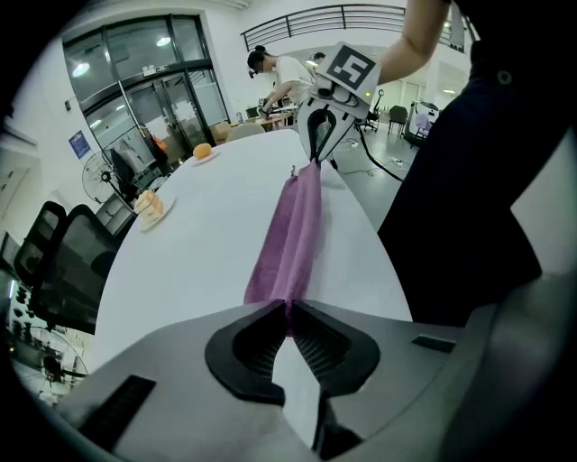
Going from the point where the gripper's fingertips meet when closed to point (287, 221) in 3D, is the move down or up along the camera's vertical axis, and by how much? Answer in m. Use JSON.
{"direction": "up", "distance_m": 0.068}

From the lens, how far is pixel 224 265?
0.189 m

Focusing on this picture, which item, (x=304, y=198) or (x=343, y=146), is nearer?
(x=304, y=198)

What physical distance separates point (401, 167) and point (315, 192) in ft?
8.105

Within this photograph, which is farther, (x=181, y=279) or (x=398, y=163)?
(x=398, y=163)

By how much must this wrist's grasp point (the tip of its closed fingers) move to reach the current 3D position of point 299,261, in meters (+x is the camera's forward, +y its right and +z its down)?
(0.034, 0.004, -0.020)

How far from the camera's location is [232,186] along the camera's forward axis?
1.065 feet

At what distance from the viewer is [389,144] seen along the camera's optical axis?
2.263m

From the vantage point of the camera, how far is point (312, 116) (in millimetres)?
190

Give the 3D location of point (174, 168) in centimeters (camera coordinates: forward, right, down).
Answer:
(265.8, -288.8, -158.7)

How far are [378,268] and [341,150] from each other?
264.5cm

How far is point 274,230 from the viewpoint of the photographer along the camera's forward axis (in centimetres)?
21.0

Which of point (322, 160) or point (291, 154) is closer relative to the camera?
point (322, 160)

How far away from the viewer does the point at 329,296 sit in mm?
147

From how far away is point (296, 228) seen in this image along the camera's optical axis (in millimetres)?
180

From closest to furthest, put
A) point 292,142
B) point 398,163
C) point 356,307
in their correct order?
point 356,307 → point 292,142 → point 398,163

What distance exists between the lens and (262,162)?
38.6 cm

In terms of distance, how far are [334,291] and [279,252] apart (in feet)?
0.279

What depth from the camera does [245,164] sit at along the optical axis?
39.8 cm

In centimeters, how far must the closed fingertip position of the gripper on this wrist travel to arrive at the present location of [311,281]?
5.6

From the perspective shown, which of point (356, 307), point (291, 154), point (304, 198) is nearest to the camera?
point (356, 307)

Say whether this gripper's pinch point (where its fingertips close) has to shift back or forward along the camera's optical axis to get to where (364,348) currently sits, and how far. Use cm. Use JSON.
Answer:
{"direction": "back", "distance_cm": 6.8}

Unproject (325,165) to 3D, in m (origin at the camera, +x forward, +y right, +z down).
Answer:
(0.332, 0.097, -0.173)

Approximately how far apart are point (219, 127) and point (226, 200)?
4220mm

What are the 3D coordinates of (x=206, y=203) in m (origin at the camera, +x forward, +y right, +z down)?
(0.297, -0.198, -0.066)

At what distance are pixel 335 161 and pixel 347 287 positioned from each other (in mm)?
2204

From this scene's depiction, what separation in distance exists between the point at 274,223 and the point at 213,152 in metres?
0.614
